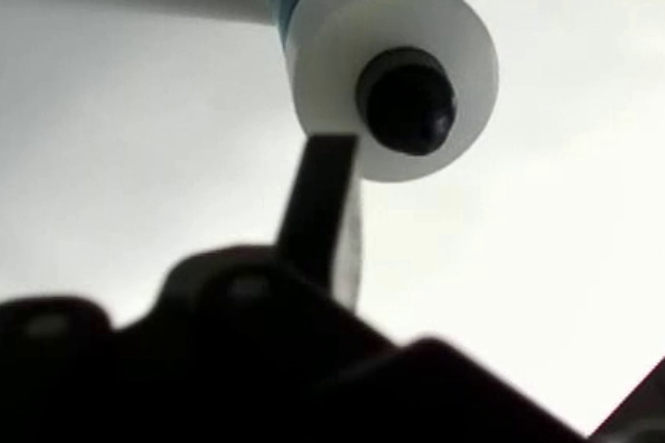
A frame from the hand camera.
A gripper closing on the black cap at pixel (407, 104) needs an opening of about 0.026 meters.
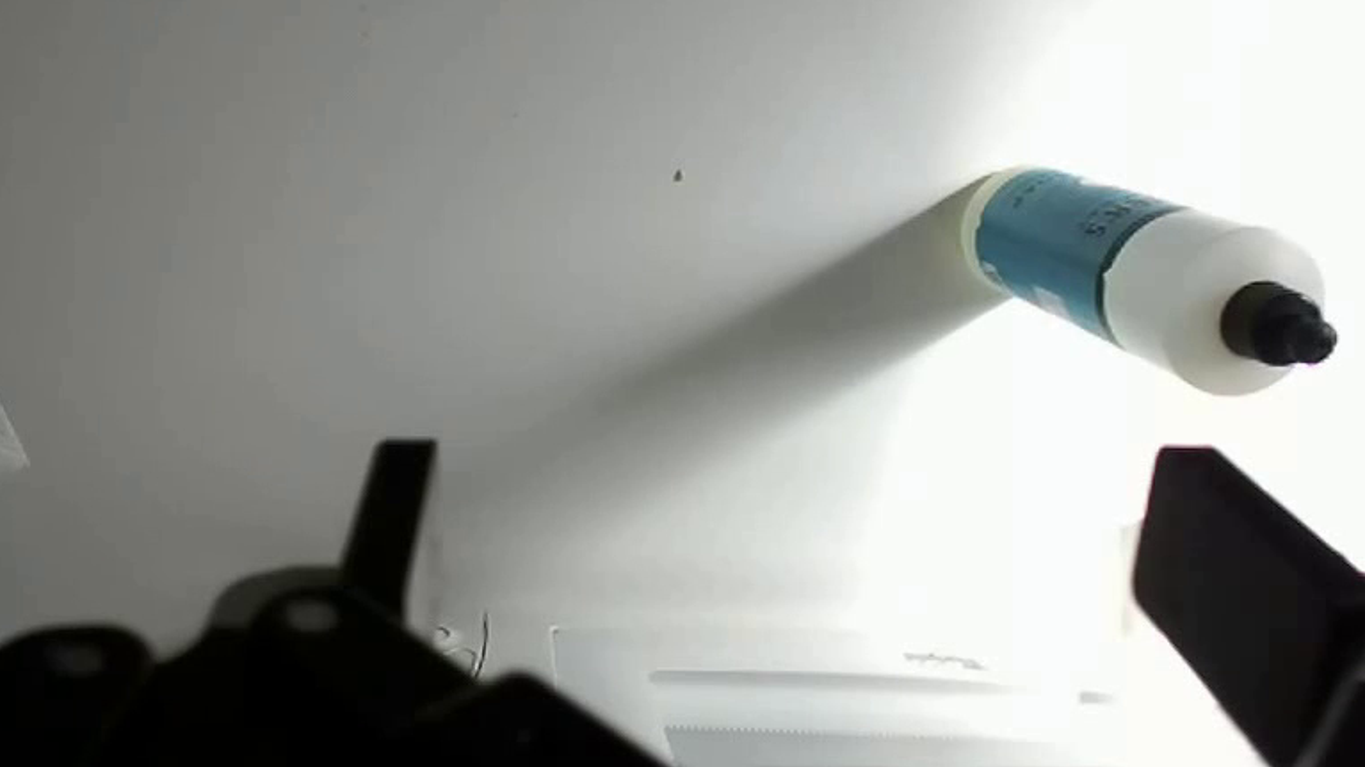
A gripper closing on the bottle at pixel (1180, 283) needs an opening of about 0.057 meters.
